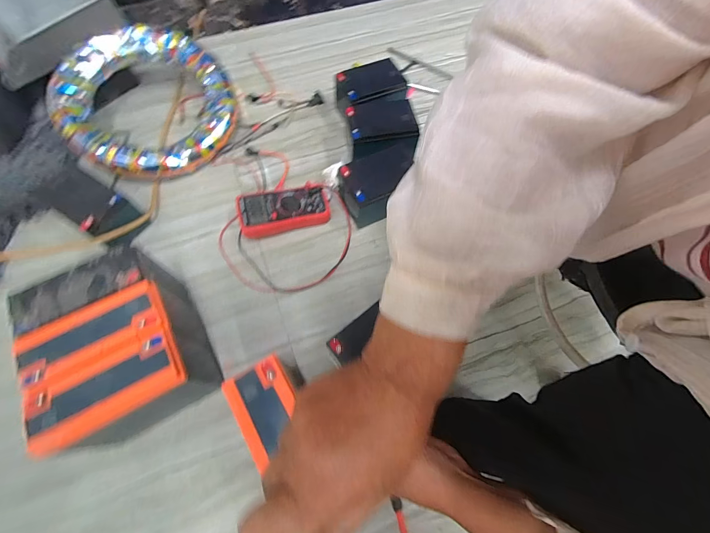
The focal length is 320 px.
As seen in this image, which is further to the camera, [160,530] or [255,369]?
[160,530]

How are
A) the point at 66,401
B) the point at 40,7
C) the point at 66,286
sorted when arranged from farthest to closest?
the point at 40,7 > the point at 66,286 > the point at 66,401

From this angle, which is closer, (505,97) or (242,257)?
(505,97)

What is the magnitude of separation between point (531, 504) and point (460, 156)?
0.298 meters

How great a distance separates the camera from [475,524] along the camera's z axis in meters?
0.320

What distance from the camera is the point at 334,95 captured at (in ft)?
2.966

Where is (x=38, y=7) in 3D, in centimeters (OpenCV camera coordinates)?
(-89.3, -72.8, 90.9)

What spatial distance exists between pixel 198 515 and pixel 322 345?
33.0 centimetres

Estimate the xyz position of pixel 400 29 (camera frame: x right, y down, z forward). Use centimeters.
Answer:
(14.7, -76.0, 103.3)

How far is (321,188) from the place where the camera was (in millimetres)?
713

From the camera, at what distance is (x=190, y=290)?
2.195ft

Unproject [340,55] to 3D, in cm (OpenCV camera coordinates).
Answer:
(-4.5, -64.2, 98.2)

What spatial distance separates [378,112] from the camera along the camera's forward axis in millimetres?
742

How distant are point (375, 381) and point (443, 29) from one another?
1.207 m

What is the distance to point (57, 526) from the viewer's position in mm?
509

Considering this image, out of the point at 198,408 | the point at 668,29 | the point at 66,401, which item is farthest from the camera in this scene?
the point at 198,408

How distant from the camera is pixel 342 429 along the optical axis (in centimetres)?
19.1

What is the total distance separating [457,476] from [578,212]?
0.292 metres

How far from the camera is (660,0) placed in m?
0.133

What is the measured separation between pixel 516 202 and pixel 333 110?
32.19 inches

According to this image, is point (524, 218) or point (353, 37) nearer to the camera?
point (524, 218)

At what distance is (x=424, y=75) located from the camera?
0.941 metres

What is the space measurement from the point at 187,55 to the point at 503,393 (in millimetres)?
1057
